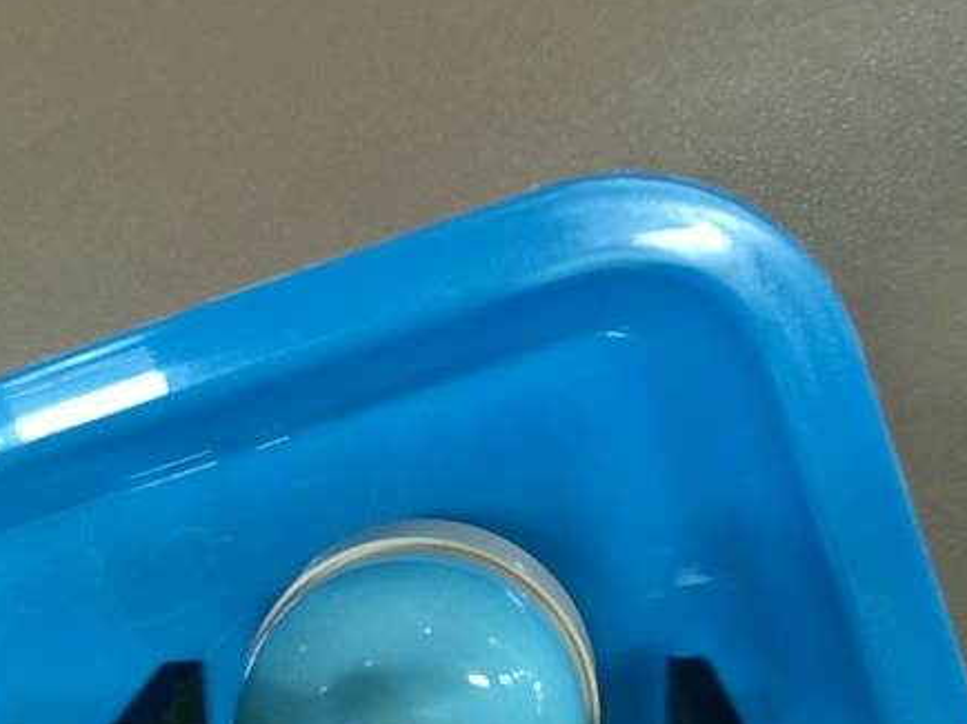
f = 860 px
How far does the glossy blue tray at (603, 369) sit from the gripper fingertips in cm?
It's 6.7cm.
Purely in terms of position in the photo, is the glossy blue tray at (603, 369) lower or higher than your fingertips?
The glossy blue tray at (603, 369) is higher in the photo.
